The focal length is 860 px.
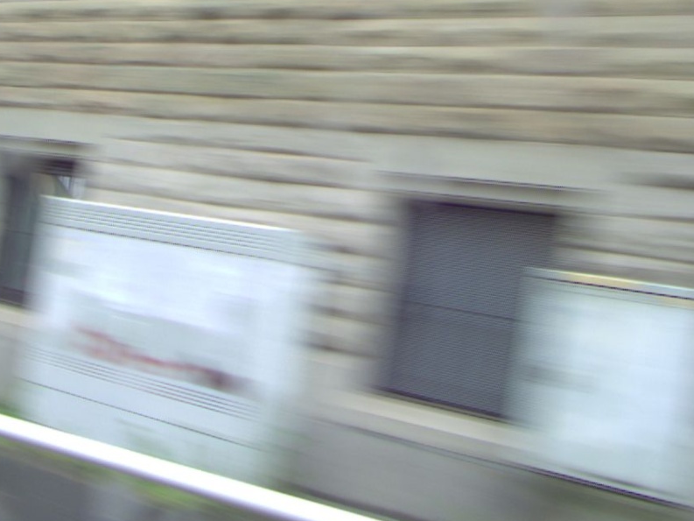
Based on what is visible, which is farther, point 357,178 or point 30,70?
point 30,70

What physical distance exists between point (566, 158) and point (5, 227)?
472 centimetres

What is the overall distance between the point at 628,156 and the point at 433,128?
43.7 inches

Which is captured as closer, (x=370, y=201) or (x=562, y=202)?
(x=562, y=202)

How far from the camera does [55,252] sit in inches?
227

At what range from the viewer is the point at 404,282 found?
563 centimetres

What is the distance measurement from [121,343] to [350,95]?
2.12m

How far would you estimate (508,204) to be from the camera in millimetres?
5135

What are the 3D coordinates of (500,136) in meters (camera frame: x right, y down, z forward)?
(0.87, -0.69, 5.11)

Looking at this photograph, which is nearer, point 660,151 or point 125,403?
point 660,151

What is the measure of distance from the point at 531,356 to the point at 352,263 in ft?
3.94

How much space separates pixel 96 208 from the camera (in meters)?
6.36

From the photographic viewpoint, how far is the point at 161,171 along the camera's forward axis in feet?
20.2

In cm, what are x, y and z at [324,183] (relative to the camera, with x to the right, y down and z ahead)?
(-15, -48, 557)

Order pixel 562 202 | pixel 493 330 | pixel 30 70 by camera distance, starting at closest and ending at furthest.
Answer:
1. pixel 562 202
2. pixel 493 330
3. pixel 30 70

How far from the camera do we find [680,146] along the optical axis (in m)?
4.69

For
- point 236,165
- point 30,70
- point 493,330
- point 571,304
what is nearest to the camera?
point 571,304

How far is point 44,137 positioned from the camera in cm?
670

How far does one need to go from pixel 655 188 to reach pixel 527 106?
826mm

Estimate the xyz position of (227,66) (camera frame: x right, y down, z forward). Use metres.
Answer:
(-0.84, -1.31, 6.01)

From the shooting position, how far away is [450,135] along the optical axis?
5228mm

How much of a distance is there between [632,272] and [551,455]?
104cm

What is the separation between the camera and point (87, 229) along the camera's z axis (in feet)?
18.6
